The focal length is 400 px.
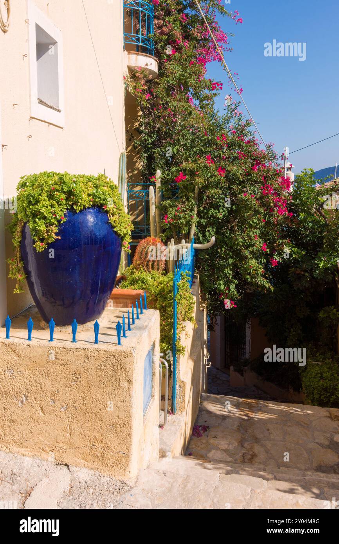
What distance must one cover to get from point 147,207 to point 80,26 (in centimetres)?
482

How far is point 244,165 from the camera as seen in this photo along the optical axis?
7.65 meters

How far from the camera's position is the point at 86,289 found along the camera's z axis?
2801 millimetres

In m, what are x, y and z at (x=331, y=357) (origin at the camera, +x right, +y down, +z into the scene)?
(3.33, 1.76, 8.23)

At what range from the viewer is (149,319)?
3.26 meters

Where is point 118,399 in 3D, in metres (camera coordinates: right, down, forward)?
(-0.32, 0.80, 2.52)

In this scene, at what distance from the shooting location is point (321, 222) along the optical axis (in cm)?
845

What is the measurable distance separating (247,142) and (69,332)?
6.27m

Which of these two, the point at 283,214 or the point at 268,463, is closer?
the point at 268,463

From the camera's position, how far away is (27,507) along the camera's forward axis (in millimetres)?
2324

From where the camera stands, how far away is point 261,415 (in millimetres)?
6582

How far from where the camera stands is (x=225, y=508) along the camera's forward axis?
8.06 feet

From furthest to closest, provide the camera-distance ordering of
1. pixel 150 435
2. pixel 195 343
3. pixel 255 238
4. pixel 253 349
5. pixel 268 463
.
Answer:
pixel 253 349 → pixel 255 238 → pixel 195 343 → pixel 268 463 → pixel 150 435

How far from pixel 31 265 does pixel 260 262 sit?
20.7 feet

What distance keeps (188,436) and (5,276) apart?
352cm

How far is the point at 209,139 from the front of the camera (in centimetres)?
775

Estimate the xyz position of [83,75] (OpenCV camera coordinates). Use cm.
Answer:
(-115, -263, 535)

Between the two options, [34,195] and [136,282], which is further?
[136,282]

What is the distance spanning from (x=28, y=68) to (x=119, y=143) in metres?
4.54

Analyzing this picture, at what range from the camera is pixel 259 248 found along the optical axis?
779 cm

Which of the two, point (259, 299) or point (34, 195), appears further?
point (259, 299)

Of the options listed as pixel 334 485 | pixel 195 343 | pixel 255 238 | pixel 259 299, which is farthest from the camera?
pixel 259 299

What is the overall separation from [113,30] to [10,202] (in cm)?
577
